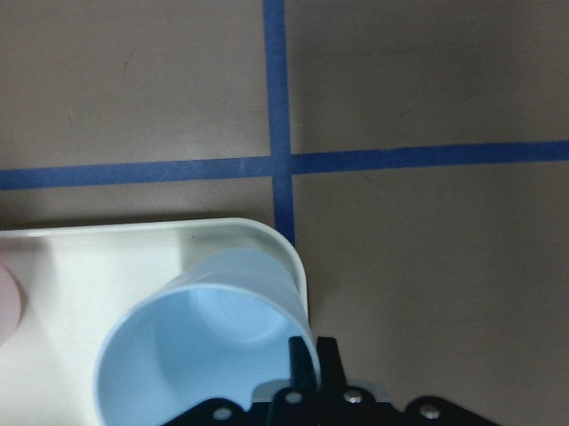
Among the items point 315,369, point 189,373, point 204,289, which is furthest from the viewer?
point 204,289

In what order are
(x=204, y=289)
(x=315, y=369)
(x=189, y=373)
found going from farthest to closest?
(x=204, y=289) > (x=189, y=373) > (x=315, y=369)

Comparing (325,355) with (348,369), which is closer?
(325,355)

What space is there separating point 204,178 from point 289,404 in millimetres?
122

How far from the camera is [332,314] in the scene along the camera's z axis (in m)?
0.219

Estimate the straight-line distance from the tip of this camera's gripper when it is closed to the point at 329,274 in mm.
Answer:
61

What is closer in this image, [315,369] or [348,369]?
[315,369]

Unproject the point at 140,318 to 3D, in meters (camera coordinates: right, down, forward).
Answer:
(-0.061, 0.043, 0.171)

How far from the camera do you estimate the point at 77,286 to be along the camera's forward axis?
20.9cm

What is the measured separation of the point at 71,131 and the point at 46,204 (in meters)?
0.038

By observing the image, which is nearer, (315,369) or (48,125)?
(315,369)

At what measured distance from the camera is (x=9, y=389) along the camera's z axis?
0.219 metres

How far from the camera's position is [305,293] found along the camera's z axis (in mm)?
209

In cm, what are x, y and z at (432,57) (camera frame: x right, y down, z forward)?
(6.9, -7.4, 19.4)

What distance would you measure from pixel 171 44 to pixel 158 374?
0.148 m

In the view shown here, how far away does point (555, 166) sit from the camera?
206 millimetres

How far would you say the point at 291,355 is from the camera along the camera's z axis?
0.473ft

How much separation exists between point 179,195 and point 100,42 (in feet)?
0.257

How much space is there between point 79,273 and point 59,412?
82mm

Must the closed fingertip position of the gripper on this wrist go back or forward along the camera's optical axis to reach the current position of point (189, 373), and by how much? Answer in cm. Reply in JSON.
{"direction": "forward", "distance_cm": 3.0}

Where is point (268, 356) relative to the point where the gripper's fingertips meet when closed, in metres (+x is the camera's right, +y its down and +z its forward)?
(-0.021, 0.014, 0.047)

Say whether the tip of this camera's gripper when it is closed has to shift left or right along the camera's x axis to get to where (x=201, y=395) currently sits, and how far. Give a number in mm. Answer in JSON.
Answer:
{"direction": "left", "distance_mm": 51}

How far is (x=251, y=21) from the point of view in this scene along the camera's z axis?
18.9 centimetres

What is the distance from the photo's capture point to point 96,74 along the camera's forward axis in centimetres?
19.1

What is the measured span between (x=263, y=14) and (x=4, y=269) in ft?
0.574

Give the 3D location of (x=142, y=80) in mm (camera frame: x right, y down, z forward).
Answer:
(-67, -63, 192)

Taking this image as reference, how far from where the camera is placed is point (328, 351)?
144 millimetres
